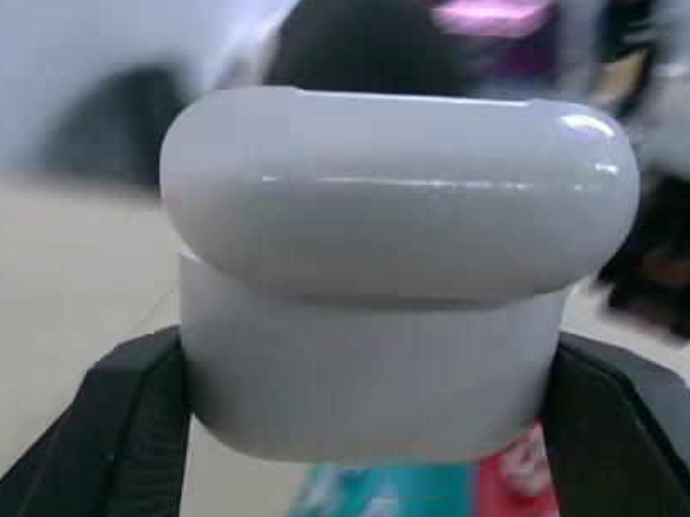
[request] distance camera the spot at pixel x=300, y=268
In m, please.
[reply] 0.075
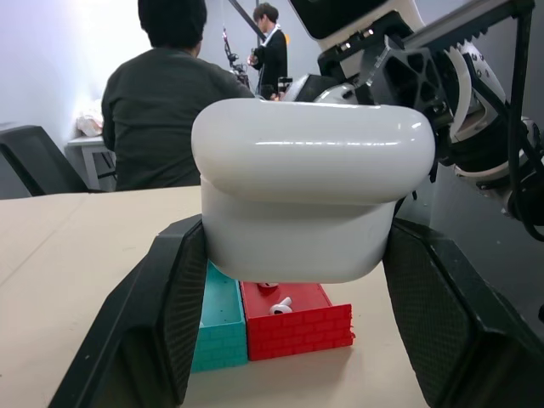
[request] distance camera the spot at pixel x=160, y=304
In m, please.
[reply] 0.062
